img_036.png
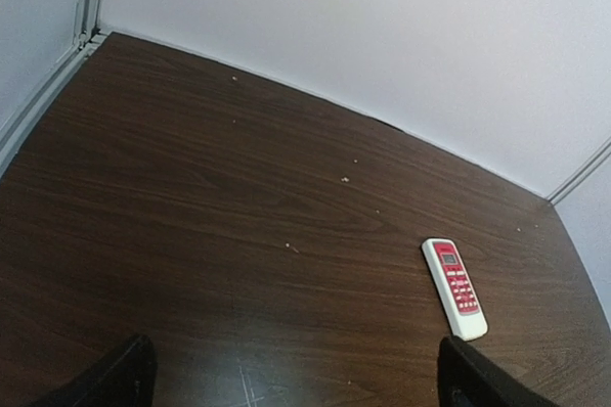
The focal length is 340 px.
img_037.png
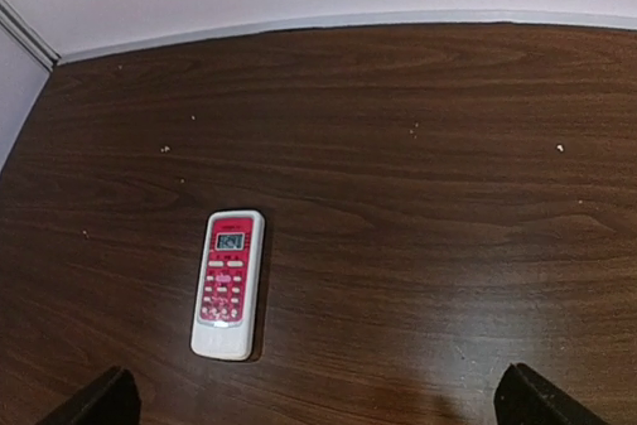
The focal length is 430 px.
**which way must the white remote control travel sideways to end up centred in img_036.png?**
left

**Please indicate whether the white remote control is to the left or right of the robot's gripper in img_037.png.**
left

